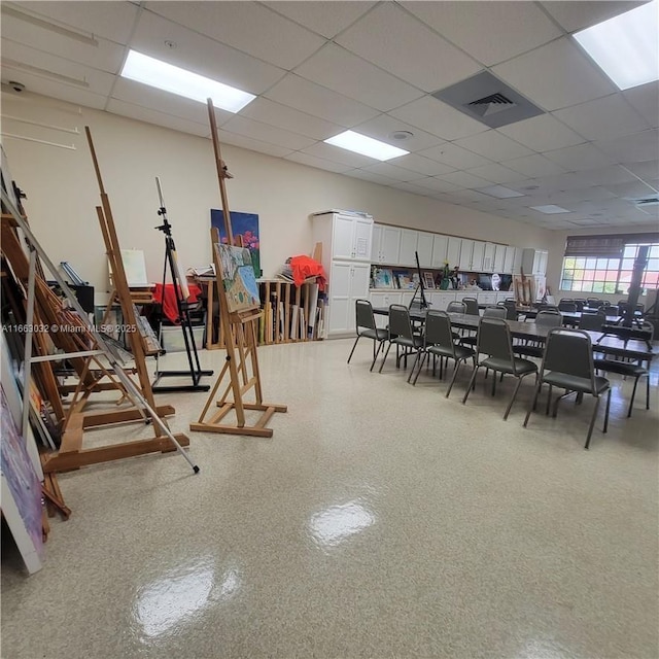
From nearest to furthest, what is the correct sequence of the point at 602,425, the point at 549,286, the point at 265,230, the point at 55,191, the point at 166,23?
1. the point at 166,23
2. the point at 602,425
3. the point at 55,191
4. the point at 265,230
5. the point at 549,286

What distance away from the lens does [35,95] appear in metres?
3.87

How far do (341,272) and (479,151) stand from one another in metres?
2.77

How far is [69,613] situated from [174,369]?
3.11m

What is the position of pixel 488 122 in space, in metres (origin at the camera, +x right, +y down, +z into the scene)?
(1.83, -2.39, 4.04)

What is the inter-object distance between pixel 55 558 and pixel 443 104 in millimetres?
4644

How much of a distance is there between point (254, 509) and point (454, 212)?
866 centimetres

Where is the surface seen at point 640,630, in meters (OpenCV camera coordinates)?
(1.17, 1.14, 1.32)

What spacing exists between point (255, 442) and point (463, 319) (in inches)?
123

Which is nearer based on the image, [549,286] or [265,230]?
[265,230]

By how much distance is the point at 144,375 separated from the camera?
96.3 inches

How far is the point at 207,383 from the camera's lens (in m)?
3.83

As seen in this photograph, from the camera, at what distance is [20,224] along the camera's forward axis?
5.21 feet

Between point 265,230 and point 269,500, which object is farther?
point 265,230

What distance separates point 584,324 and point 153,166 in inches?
253

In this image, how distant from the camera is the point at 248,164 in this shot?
552 centimetres

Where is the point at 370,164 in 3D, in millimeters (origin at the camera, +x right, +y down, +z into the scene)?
(680, -2762, 5859)

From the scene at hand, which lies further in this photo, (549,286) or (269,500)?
(549,286)

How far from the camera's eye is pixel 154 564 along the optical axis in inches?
59.6

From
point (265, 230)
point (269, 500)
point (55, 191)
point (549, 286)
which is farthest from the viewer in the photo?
point (549, 286)

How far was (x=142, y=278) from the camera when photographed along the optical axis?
466 cm

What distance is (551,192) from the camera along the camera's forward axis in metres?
6.92

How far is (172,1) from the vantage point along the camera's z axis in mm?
2436
